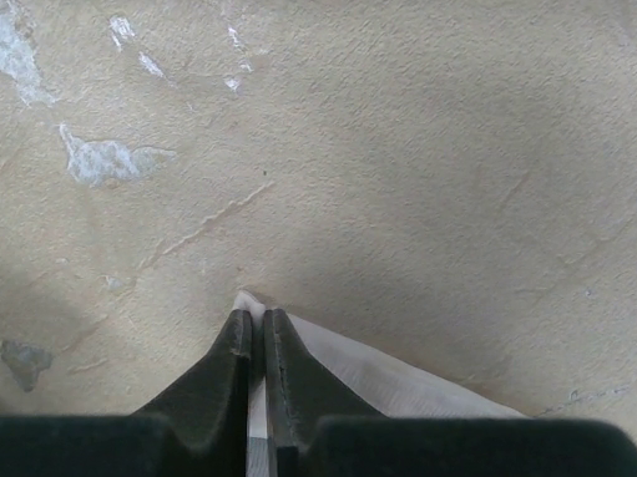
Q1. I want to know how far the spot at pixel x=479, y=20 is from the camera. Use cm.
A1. 13.0 cm

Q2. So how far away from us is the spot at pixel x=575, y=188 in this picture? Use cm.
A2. 14.2 cm

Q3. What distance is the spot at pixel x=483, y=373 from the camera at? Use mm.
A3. 158 mm

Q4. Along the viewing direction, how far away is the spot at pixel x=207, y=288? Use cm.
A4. 14.9 cm

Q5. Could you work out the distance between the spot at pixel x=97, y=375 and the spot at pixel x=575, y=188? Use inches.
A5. 5.6 in

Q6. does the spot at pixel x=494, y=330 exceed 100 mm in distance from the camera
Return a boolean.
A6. true

